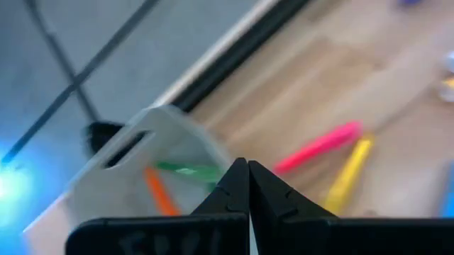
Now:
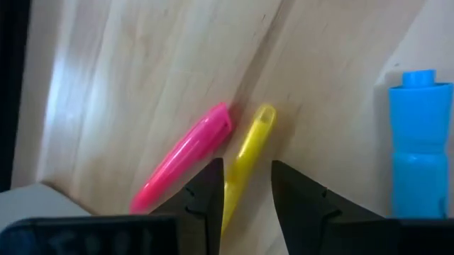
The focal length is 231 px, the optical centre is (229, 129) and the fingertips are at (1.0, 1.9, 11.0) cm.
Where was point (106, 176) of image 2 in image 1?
[258, 144]
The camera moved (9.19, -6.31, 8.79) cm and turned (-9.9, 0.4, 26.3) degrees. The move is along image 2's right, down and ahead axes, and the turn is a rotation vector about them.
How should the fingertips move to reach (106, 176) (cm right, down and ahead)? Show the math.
In image 1: (258, 144)
Lens distortion: small
With the camera's turn undone = (258, 144) rotated by (9.9, -0.4, -26.3) degrees = (251, 91)
Disparity in x = 251 − 106 = 145 px
Pixels from centre = 251 − 229 = 22 px
Depth = (focal length × move right − pixels from centre × move ahead) / disparity = (231 × 9.19 − 22 × 8.79) / 145 = (2122.89 − 193.38) / 145 = 1929.51 / 145 = 13.3 cm
Right of the camera = (x − centre x) × depth / focal length = (106 − 229) × 13.3 / 231 = -7.1 cm
Down from the camera = (y − centre y) × depth / focal length = (176 − 129) × 13.3 / 231 = 2.7 cm
From the fingertips = (right, down, depth) − fingertips = (-7.1, 2.7, 13.3) − (1.0, 1.9, 11.0) = (-8.1, 0.8, 2.3) cm
Would closing now pinch that exact spot? no
